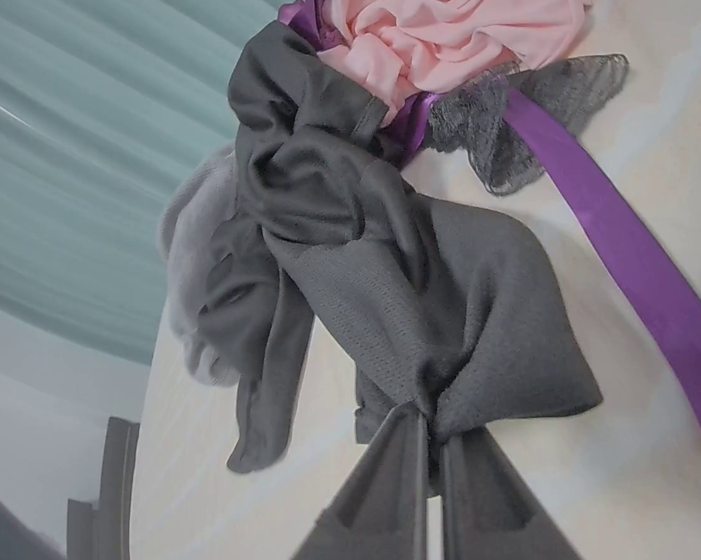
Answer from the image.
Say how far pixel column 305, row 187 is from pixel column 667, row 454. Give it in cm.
Close to 19.8 cm.

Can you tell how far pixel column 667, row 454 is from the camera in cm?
5.7 cm or so.

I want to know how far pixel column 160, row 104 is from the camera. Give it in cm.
I'd say 121.4 cm.

